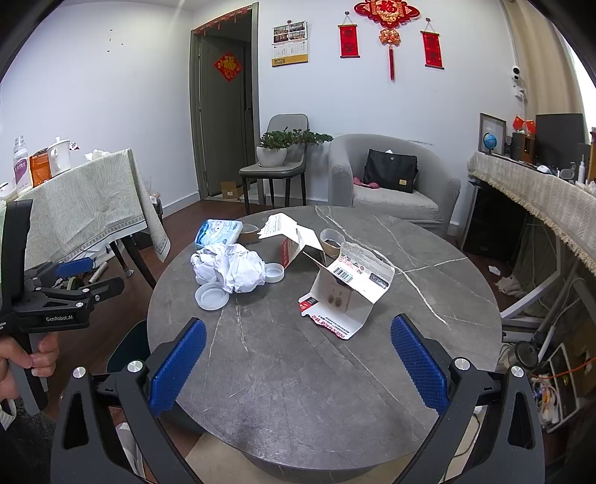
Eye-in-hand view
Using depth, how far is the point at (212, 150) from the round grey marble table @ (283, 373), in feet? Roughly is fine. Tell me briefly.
Somewhere around 9 feet.
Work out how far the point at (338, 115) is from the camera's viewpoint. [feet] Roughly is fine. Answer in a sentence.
Its depth is about 5 feet.
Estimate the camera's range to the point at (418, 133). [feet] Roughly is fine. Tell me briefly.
Close to 4 feet.
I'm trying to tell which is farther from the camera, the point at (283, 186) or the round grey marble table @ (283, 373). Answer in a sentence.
The point at (283, 186) is further.
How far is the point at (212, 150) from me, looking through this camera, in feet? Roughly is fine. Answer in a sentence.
I'd say 8 feet.
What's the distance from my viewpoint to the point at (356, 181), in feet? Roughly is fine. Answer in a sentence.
The point at (356, 181) sits about 4 feet away.
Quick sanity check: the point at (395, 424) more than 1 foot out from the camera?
Nope.
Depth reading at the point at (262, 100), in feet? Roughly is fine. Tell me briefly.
5 feet, roughly.
